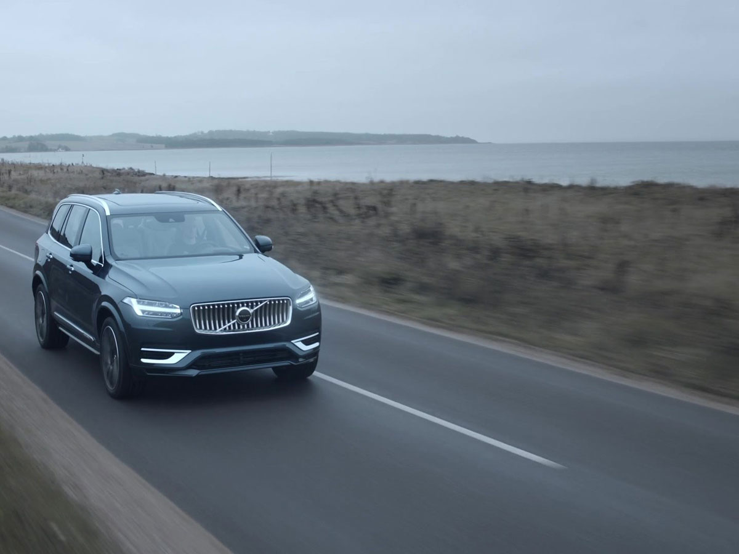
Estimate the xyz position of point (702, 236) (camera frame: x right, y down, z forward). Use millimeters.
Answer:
(7502, -908, 20294)

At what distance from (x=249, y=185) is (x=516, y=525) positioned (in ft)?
150

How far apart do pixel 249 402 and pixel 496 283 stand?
7.49m

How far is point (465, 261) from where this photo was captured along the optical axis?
1728cm

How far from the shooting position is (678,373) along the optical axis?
9745mm

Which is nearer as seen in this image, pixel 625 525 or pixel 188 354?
pixel 625 525

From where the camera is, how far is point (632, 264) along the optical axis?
662 inches

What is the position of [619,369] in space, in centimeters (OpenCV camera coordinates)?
(278, 103, 1002)

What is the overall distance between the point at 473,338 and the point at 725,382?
10.8 feet

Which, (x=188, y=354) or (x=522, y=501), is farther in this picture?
(x=188, y=354)

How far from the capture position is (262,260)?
907cm

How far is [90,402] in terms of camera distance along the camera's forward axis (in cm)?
817

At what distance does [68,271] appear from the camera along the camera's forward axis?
9484 mm

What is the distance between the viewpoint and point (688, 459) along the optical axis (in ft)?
22.4

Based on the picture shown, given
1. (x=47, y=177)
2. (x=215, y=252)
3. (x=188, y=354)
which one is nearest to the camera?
(x=188, y=354)

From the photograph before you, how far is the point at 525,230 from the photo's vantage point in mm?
22555

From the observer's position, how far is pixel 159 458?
21.8 ft

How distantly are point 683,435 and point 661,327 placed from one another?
4.37 metres

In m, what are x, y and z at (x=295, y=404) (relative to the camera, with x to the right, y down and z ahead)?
(-0.69, 1.17, 8.22)

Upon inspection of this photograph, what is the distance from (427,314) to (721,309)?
13.5ft

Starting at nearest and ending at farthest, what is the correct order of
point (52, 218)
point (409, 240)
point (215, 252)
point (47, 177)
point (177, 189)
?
point (215, 252) → point (52, 218) → point (409, 240) → point (177, 189) → point (47, 177)

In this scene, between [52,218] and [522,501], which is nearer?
[522,501]

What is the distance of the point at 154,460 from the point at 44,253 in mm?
4892
